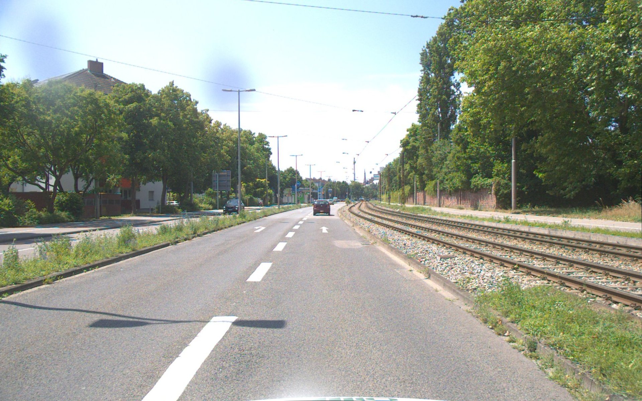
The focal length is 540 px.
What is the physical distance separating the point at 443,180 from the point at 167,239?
51.1m

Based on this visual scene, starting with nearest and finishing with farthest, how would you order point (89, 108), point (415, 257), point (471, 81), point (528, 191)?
point (415, 257), point (471, 81), point (89, 108), point (528, 191)

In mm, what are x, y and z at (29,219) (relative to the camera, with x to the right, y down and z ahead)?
(-18863, 1355, 34373)

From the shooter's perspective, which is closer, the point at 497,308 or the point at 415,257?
the point at 497,308

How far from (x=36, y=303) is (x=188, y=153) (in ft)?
187

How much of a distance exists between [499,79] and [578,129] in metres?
5.47

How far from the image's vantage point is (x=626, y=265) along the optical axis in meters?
10.9

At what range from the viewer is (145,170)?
5435cm

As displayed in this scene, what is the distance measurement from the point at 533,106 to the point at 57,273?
93.7ft

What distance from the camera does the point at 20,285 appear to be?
8972 millimetres

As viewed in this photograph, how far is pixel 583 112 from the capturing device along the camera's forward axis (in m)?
36.2

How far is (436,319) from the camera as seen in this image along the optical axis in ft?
22.3

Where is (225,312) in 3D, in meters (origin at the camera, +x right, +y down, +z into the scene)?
(-1.36, 1.48, 7.25)

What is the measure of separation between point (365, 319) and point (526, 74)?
28489mm

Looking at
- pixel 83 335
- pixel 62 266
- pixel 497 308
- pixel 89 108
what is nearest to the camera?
pixel 83 335

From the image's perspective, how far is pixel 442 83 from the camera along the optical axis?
232 ft

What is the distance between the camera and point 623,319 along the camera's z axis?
568cm

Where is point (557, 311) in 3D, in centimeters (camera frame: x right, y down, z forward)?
(260, 123, 607)

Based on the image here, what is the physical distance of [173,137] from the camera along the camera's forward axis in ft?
179

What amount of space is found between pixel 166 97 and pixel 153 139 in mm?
7930

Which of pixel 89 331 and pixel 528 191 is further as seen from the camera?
pixel 528 191

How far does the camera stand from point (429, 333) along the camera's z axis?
20.6 feet
